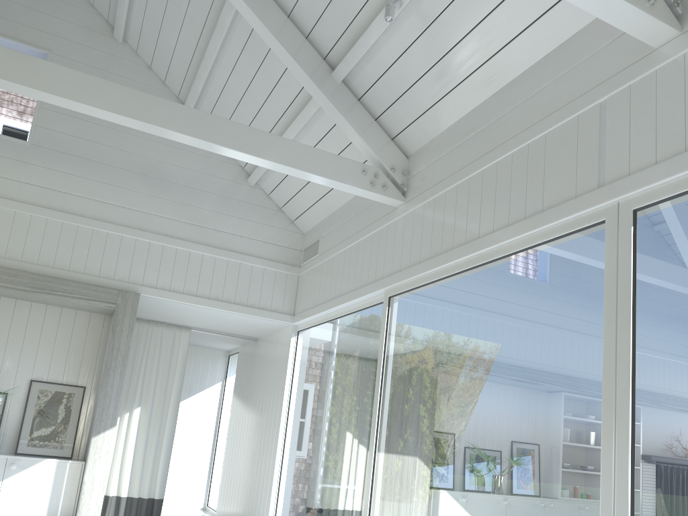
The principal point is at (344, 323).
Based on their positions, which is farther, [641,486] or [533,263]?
[533,263]

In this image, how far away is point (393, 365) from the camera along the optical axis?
4.42 meters

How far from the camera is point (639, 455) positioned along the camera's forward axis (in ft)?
7.96

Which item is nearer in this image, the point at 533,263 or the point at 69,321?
the point at 533,263

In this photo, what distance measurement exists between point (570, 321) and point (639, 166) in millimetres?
767

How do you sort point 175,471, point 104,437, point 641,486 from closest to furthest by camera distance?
point 641,486
point 104,437
point 175,471

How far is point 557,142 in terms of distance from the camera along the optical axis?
318 cm

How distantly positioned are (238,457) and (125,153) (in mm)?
3882

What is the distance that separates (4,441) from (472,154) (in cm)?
489

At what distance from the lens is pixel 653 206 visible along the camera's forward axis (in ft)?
8.49

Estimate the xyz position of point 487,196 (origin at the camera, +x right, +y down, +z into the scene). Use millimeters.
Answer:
(889, -784, 3670)

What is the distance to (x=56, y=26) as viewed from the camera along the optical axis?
19.4ft

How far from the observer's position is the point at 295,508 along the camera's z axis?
5726mm

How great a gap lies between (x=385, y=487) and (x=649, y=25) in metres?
3.12

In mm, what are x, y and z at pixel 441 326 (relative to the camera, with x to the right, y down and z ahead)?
(644, 26, 3931)

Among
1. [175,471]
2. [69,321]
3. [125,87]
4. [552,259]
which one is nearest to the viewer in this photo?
[552,259]

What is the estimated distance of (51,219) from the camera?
223 inches

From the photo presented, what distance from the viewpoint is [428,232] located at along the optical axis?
425 centimetres

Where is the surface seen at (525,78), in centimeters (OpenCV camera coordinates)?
(108, -146, 353)

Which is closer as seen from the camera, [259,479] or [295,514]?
[295,514]

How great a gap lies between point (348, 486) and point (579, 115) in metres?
3.20

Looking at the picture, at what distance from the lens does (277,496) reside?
20.4 feet

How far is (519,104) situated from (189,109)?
214 centimetres
